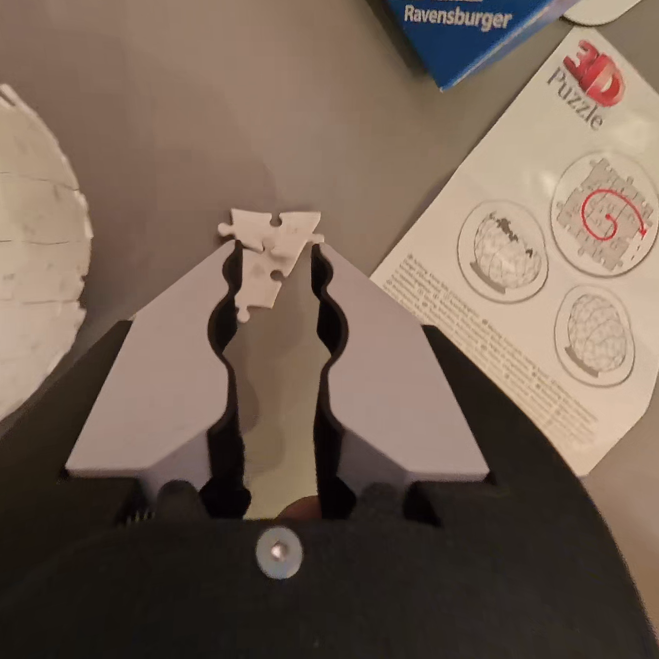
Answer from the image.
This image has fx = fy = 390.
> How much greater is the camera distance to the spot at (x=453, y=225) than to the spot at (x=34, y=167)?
91 millimeters
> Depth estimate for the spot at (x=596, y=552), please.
63 millimeters
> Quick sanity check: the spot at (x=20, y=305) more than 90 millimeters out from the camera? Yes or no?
yes
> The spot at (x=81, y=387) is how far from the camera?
73 millimeters
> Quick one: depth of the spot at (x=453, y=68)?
162 millimeters
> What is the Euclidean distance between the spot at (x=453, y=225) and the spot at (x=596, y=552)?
156 millimeters
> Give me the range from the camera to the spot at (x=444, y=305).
198 millimeters
